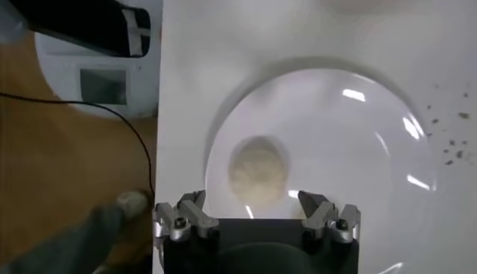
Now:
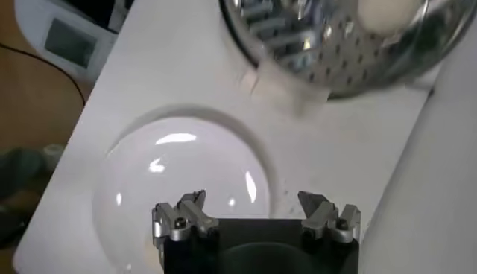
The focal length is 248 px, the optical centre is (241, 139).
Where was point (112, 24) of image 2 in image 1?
[132, 51]
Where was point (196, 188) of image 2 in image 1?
[322, 160]
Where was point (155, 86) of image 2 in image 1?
[226, 59]
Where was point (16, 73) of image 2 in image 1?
[67, 140]
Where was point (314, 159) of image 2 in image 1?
[458, 65]
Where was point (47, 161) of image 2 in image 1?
[124, 209]
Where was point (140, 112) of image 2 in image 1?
[221, 95]
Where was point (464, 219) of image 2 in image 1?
out of view
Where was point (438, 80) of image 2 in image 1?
out of view
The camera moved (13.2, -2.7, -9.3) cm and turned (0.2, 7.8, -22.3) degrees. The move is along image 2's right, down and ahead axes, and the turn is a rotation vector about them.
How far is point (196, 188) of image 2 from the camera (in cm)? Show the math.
Same point in image 1: (322, 160)
Lens distortion: small
Corrected for the turn = (322, 160) rotated by (-0.2, -7.8, 22.3) degrees = (273, 182)
Shift in x = 273 - 196 = 77 px
Pixels from centre = 273 - 241 = 32 px
Depth = (focal length * move right - pixels from centre * move ahead) / shift = (248 * 13.2 - 32 * (-9.3)) / 77 = (3273.6 - (-297.6)) / 77 = 3571.2 / 77 = 46.4 cm
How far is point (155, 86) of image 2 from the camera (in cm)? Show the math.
Same point in image 1: (226, 59)
Lens distortion: small
Corrected for the turn = (226, 59) rotated by (-0.2, -7.8, 22.3) degrees = (224, 53)
Shift in x = 224 - 155 = 69 px
Pixels from centre = 224 - 241 = -17 px
Depth = (focal length * move right - pixels from centre * move ahead) / shift = (248 * 13.2 - (-17) * (-9.3)) / 69 = (3273.6 - 158.1) / 69 = 3115.5 / 69 = 45.2 cm
